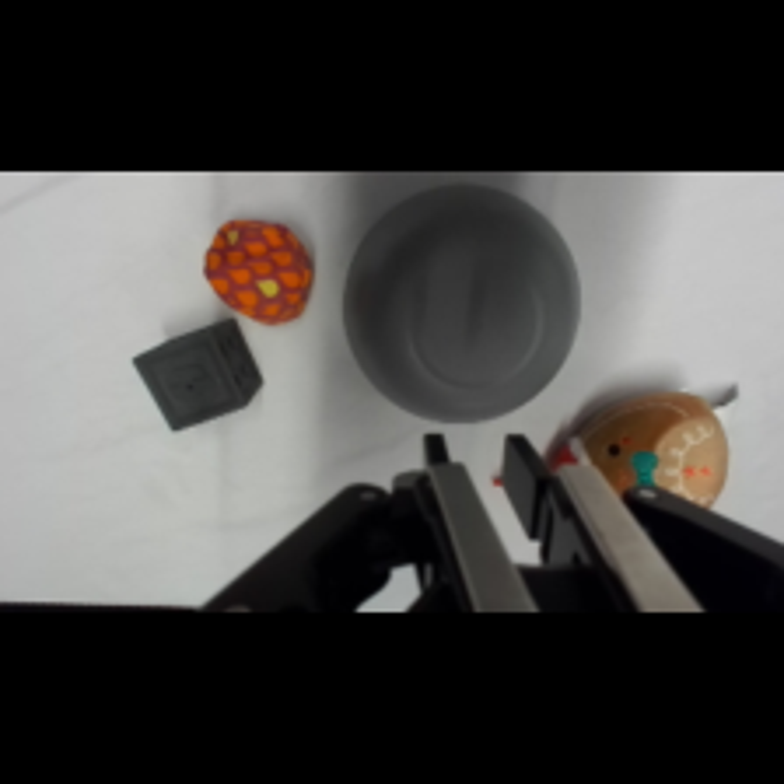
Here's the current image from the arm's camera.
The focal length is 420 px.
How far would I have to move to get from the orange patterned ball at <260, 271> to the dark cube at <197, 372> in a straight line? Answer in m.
0.080
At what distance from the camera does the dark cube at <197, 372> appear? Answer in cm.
28.1
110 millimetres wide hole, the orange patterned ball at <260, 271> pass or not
Yes
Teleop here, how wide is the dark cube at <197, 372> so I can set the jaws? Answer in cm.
6.9
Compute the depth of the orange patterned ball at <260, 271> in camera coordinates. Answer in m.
0.267
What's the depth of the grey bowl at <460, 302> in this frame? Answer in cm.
26.2
